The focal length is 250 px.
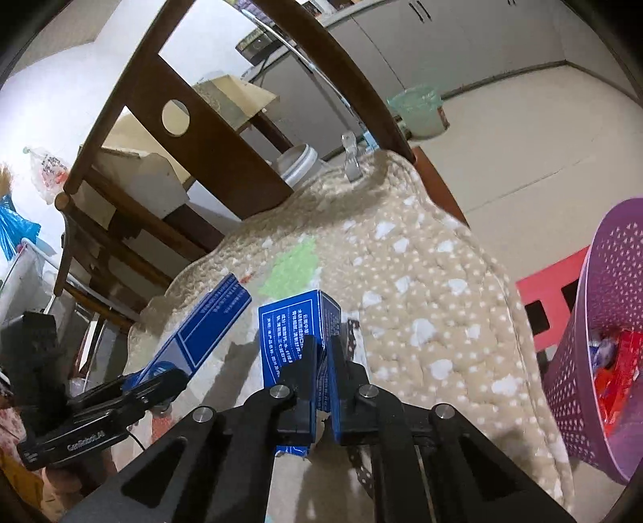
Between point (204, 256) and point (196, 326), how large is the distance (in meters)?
0.269

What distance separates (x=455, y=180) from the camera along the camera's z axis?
739 mm

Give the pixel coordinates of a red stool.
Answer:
(551,290)

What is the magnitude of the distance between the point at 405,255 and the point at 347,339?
7.2 centimetres

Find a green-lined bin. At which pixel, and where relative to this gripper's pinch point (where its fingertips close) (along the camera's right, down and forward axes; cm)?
[418, 109], offset (44.8, -77.8, 70.5)

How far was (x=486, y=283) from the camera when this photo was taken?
113 mm

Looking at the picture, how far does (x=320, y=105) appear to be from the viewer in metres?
1.163

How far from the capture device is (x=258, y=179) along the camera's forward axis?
11.22 inches

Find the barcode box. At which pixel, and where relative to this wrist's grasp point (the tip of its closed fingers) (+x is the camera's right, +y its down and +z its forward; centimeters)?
[205,326], offset (-8.7, 0.1, 4.6)

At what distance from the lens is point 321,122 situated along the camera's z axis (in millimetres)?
1248

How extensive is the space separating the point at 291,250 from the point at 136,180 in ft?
0.969

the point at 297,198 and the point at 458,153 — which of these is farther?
the point at 458,153

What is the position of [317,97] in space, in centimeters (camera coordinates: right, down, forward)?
(0.5, -101.5, 112.5)

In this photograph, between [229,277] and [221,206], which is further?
[221,206]

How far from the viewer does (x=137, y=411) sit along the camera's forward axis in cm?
11.3

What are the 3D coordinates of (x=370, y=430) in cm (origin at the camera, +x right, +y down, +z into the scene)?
(1.7, 4.7, 6.4)

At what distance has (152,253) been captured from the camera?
1.309ft

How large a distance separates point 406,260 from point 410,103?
109.6 cm

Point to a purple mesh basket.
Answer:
(603, 322)

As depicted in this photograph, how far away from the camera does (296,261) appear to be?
26.7 centimetres

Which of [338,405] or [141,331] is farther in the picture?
[141,331]
